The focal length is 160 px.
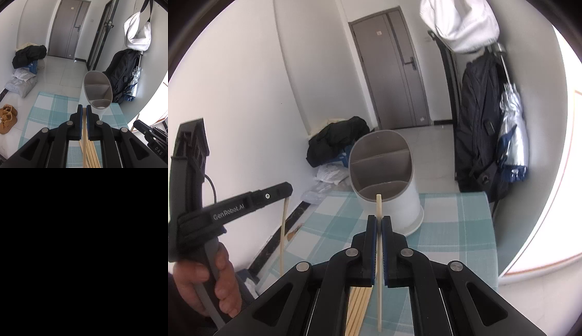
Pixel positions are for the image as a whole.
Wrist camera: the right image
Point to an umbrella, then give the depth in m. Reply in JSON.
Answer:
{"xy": [512, 135], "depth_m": 0.238}

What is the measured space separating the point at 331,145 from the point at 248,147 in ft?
2.02

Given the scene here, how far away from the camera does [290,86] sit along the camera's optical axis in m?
0.99

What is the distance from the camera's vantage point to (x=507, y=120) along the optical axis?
0.24 m

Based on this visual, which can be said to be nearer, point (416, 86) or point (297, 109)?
point (297, 109)

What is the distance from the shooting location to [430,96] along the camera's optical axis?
201.3cm

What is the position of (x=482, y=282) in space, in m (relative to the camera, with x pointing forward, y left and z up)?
(0.051, -0.047, -0.048)

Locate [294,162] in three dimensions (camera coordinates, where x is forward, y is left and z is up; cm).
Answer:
(110.9, 66.5, 13.5)

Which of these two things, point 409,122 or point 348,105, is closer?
point 348,105

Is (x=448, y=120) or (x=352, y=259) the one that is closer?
(x=352, y=259)

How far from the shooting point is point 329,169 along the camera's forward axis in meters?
1.26

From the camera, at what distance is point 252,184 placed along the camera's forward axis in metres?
0.78

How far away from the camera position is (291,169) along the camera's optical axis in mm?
1090

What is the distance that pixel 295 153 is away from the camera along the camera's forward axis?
3.687 feet

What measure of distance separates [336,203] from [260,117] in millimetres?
930

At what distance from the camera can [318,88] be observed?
1331 millimetres

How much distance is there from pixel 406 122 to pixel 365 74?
3.349 ft

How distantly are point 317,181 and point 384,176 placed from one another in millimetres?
1157
